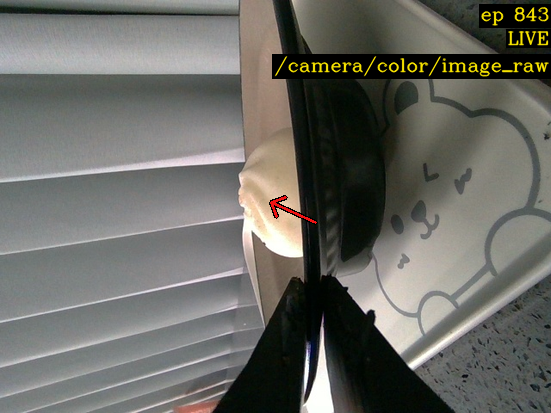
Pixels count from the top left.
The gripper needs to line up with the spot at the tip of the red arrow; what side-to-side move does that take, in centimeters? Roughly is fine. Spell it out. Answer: one centimetre left
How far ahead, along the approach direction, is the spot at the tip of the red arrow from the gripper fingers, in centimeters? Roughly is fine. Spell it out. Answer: six centimetres
